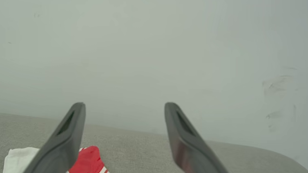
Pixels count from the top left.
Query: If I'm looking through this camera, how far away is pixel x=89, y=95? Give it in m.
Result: 0.650 m or so.
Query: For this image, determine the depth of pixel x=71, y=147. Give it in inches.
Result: Close to 3.1 in.
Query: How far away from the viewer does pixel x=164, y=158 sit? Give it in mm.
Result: I'd estimate 381 mm.
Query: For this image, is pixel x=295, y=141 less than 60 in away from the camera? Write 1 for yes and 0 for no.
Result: 1
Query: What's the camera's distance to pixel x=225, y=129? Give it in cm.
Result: I'd estimate 68.1 cm.
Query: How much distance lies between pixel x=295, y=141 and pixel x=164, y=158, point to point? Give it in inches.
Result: The distance is about 21.1 in.
